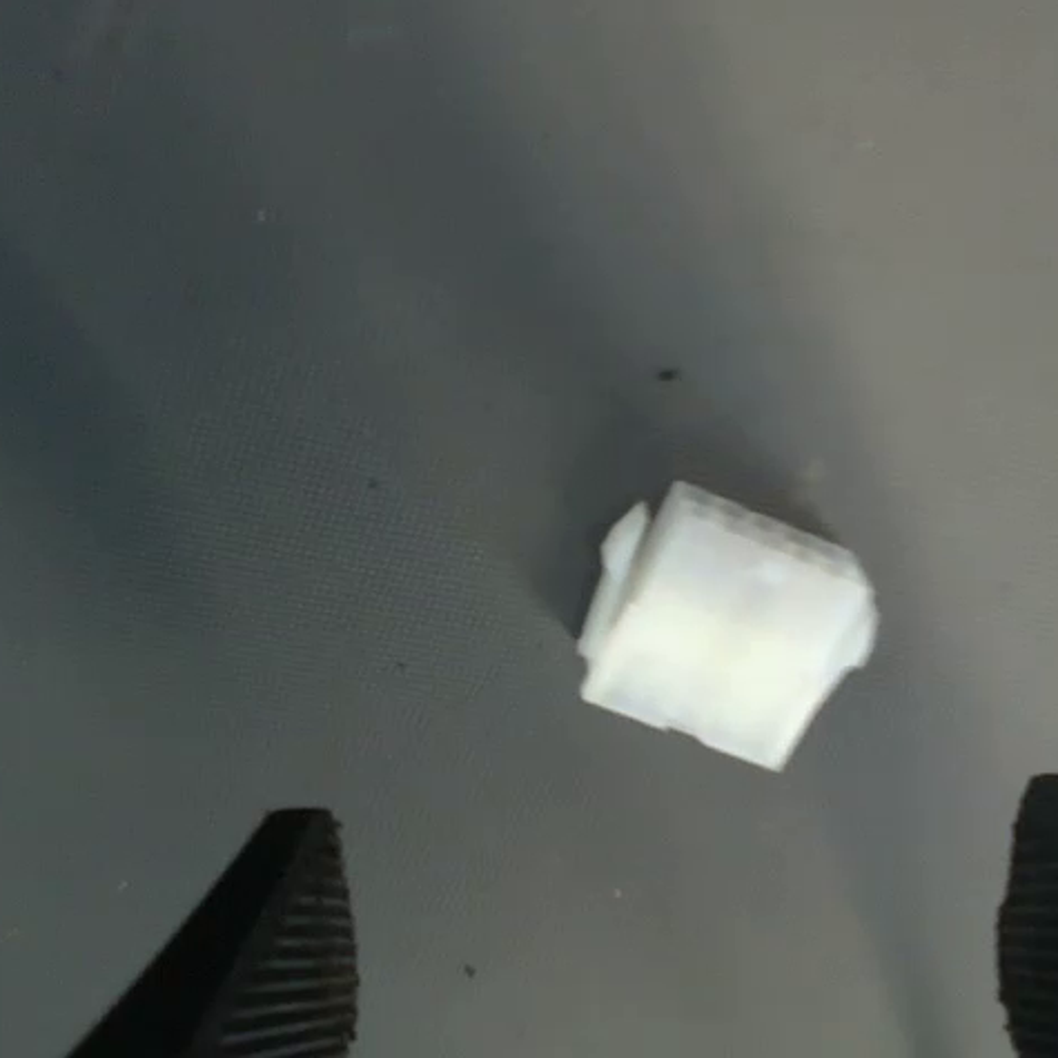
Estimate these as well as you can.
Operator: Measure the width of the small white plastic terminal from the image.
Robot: 31 mm
